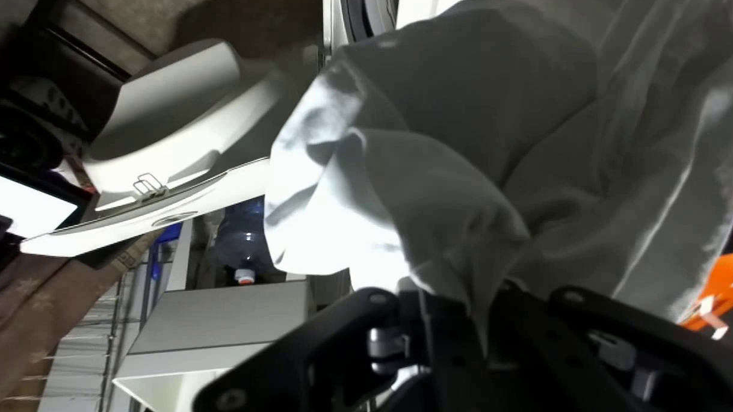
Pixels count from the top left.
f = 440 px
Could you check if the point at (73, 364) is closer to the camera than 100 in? yes
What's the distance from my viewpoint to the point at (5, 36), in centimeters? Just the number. 137.9
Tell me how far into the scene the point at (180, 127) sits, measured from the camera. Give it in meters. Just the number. 0.841
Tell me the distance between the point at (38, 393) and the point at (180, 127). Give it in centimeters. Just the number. 162.4
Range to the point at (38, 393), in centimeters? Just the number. 177.5
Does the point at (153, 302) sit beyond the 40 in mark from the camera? yes
